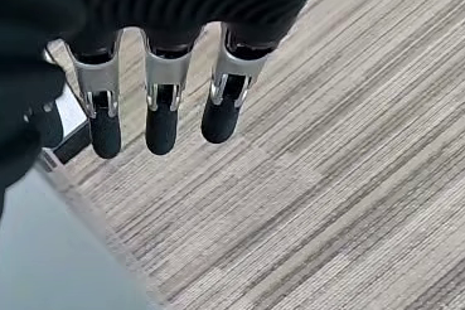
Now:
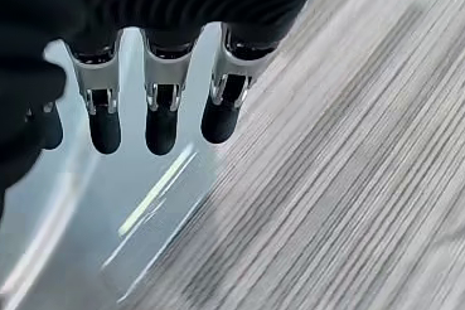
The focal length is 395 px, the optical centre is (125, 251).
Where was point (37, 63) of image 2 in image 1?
on the gripper
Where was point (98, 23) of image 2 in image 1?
on the gripper
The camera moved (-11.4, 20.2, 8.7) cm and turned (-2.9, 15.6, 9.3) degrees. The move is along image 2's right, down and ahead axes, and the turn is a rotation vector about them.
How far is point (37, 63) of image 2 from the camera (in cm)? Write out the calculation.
Same point in image 1: it moves with the camera, so can't triangulate
Depth by eye ~ 6.2 cm
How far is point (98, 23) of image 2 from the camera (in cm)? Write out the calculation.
Same point in image 1: it moves with the camera, so can't triangulate
Depth by eye ~ 8.6 cm
